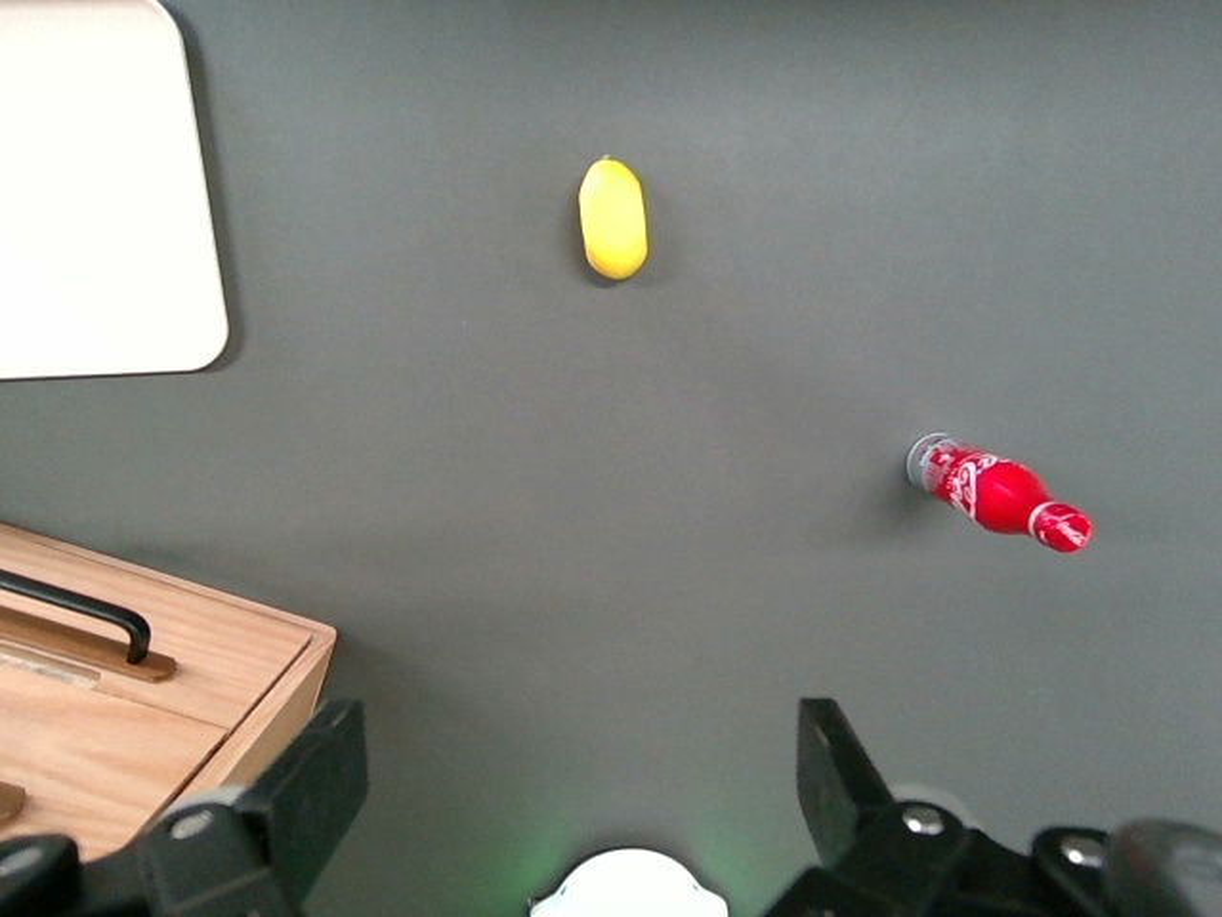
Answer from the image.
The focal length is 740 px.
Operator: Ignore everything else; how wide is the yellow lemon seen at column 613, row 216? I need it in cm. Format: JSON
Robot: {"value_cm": 4.9}
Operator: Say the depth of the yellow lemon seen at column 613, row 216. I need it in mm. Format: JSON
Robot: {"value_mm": 521}
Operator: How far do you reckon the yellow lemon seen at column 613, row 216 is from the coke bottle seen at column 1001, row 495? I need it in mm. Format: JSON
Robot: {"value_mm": 328}
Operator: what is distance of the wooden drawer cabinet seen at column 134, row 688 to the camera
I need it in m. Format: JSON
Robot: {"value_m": 0.467}
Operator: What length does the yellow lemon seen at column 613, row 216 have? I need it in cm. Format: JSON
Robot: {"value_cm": 8.7}
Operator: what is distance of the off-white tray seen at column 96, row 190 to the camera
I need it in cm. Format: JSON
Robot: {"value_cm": 53.5}
